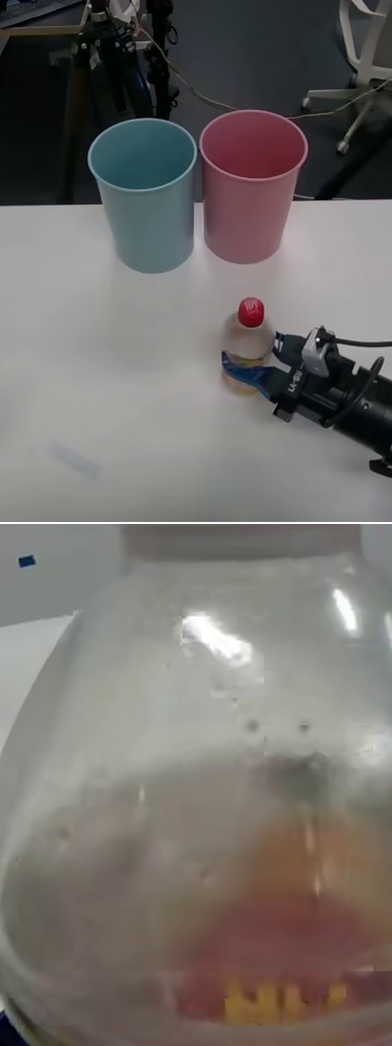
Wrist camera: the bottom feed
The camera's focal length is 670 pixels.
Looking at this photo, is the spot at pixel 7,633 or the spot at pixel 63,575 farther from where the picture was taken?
I'd go with the spot at pixel 63,575.

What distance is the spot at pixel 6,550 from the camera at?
Close to 1.27m.

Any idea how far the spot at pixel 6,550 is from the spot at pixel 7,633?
I get 0.57m.

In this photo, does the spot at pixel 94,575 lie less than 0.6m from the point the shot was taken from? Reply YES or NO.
NO

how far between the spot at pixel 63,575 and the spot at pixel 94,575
It's about 0.06m.

